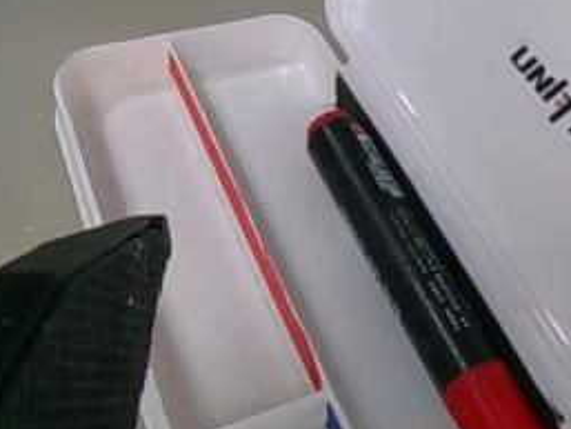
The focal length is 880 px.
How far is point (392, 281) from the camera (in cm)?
22.8
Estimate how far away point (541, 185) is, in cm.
22.1
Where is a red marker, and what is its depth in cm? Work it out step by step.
Position in the image: (436, 301)
Opposite edges: (405, 327), (463, 295)
Span in the image = sqrt((463 - 405)^2 + (327 - 295)^2) = 66 px
Actual span: about 1.7 cm
Depth = focal length * actual span / span in the image = 880 * 1.7 / 66 = 22.7 cm
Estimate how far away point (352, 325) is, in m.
0.229
